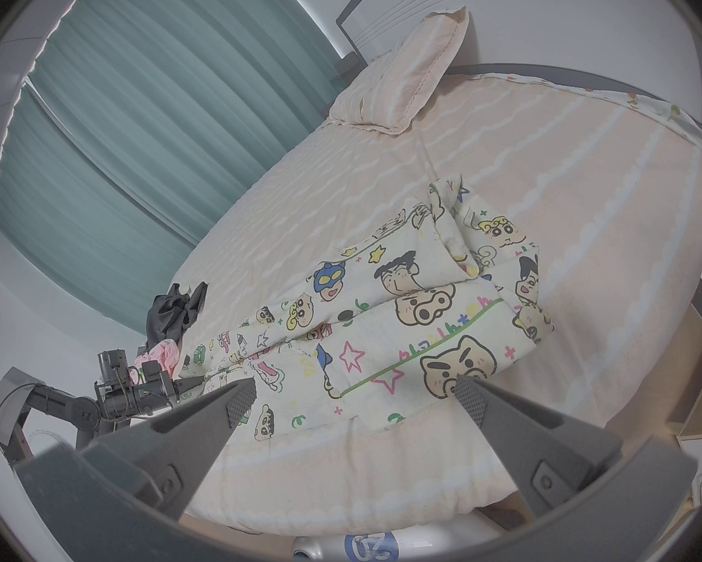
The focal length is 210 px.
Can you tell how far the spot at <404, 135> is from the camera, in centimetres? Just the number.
39.4
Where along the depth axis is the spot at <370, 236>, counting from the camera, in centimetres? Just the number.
28.7
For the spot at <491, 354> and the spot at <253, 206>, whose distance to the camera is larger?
spot at <253, 206>
